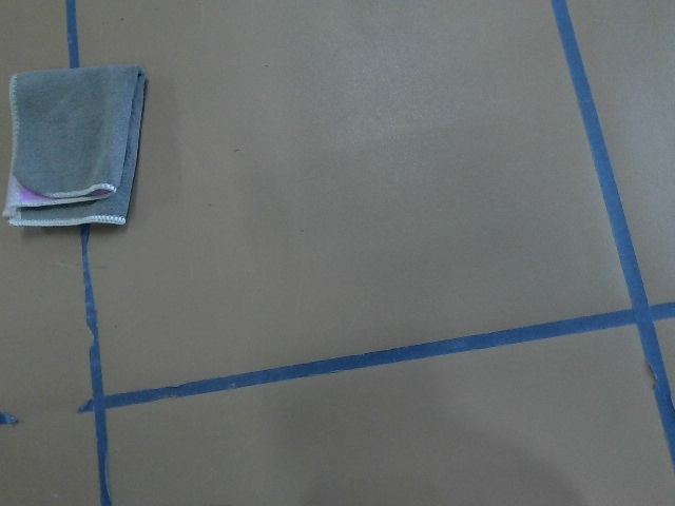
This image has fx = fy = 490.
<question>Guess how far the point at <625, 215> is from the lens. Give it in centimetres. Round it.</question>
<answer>approximately 33cm</answer>
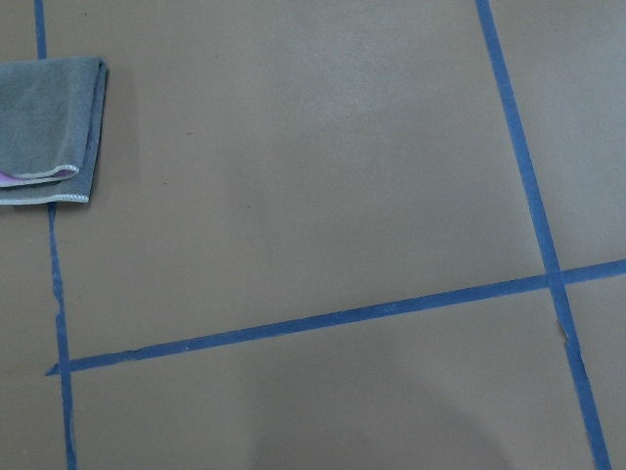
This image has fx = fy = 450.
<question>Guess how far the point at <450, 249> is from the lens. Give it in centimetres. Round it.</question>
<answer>approximately 34cm</answer>
